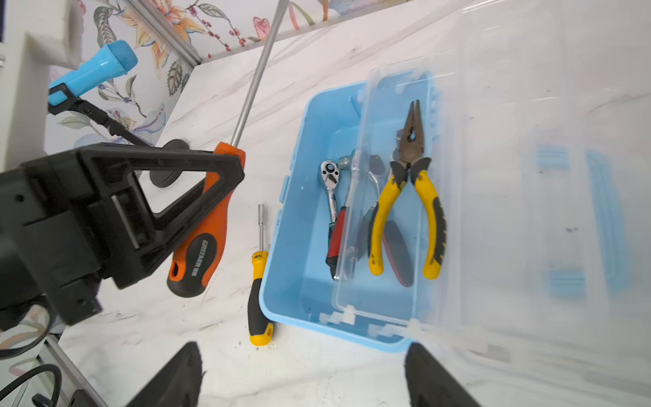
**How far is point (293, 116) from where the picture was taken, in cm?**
48.0 centimeters.

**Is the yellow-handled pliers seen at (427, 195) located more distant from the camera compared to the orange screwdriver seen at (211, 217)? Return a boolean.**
True

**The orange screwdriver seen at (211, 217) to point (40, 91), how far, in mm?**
101 millimeters.

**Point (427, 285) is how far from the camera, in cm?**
22.6 centimeters.

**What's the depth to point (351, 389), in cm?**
28.0 centimeters.

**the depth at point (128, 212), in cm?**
13.1 centimeters.

